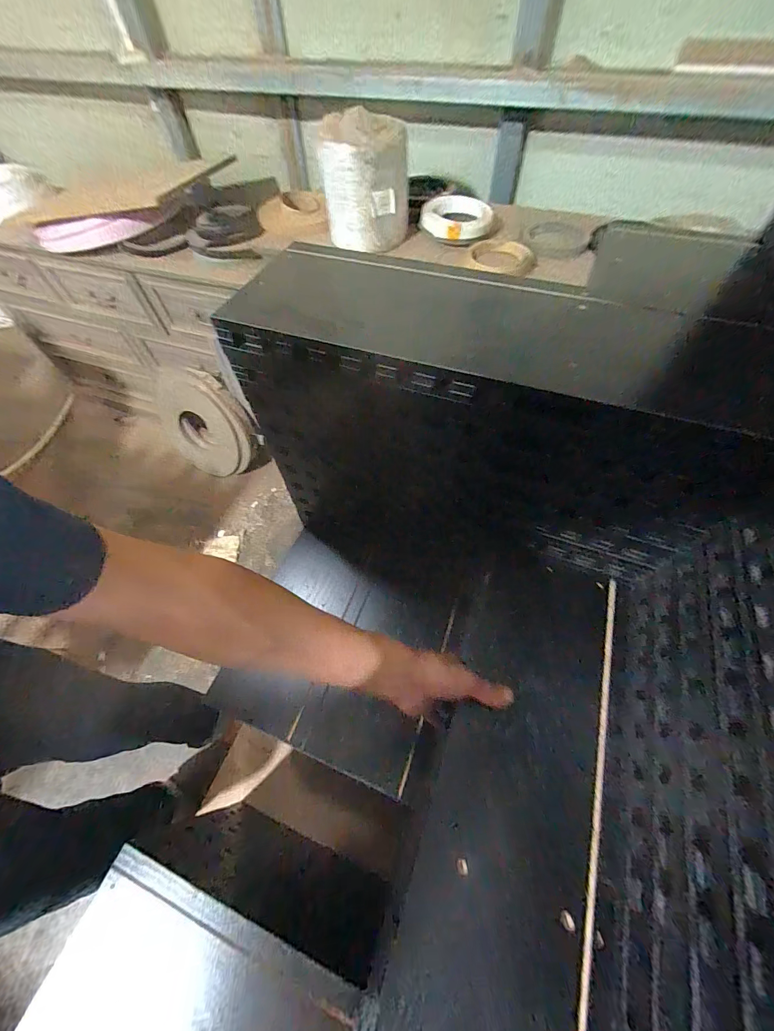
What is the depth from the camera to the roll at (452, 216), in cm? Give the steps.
Edges: (419, 219), (494, 219)
True size parallel to the image plane ≈ 17.8 cm
Size in pixels = 494 - 419 = 75 px
Focal length ≈ 360 px
Distance from the camera = focal length · true size / size in pixels = 360 · 17.8 / 75 = 85.4 cm
